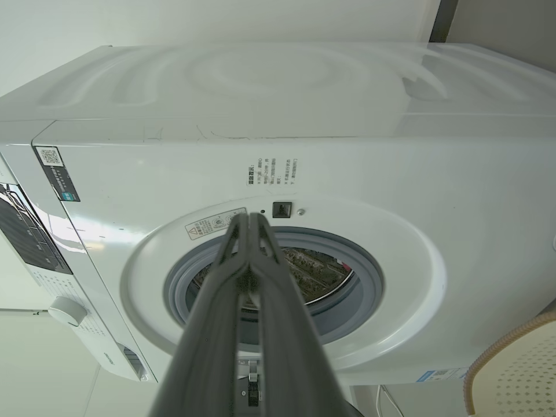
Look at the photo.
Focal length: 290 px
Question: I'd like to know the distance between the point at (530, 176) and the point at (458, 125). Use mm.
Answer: 100 mm.

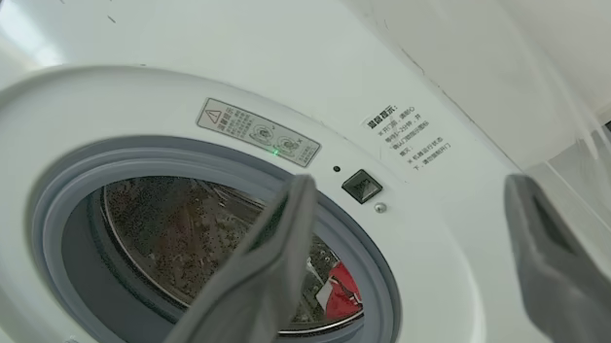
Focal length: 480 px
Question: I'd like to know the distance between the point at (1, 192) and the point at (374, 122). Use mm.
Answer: 340 mm.

